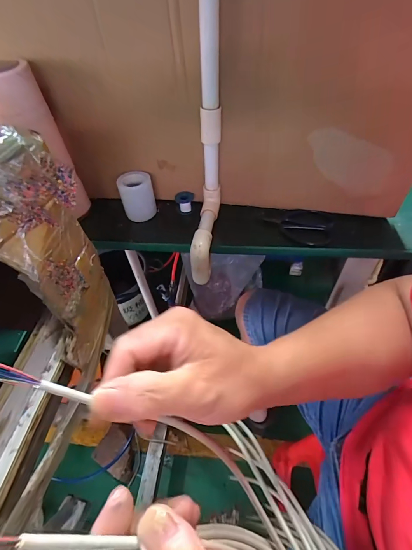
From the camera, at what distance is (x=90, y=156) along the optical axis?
1.514 ft

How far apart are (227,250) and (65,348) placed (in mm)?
250

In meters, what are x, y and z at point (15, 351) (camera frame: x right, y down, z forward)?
(-0.179, 0.072, 0.283)

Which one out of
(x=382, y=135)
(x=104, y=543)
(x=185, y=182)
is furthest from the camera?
(x=185, y=182)

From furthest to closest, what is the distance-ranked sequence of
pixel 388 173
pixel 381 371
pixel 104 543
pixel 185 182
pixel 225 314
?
pixel 225 314 → pixel 185 182 → pixel 388 173 → pixel 381 371 → pixel 104 543

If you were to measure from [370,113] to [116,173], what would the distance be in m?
0.36

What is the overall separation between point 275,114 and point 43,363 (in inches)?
14.10

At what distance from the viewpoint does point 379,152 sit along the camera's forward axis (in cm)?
38.2

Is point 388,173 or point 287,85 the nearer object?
point 287,85

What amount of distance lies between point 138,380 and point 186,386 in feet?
0.09

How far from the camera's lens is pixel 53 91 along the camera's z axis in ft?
1.27

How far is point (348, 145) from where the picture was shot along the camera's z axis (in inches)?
14.81

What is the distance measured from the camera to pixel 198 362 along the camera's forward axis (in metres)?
0.19

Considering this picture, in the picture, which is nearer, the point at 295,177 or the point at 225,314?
the point at 295,177

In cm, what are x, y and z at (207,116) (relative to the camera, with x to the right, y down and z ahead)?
(0.2, -19.1, 36.2)

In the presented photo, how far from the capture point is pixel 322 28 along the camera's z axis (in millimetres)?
206

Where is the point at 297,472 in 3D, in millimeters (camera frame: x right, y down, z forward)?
(230, 493, 753)

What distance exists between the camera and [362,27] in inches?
8.72

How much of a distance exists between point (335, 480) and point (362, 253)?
30.0 cm

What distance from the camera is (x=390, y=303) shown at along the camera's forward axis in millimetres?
304

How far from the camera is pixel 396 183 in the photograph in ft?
1.36

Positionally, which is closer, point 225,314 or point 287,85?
point 287,85

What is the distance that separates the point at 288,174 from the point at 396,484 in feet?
1.22
